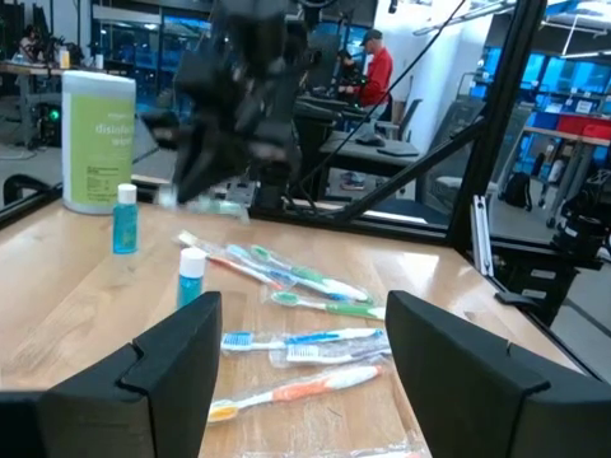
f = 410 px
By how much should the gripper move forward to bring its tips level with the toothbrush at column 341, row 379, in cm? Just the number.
20.3
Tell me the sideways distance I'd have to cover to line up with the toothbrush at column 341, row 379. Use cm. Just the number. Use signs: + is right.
+5.8
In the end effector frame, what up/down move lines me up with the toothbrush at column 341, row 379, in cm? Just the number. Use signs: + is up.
-19.2
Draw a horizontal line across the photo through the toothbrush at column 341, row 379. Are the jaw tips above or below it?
above
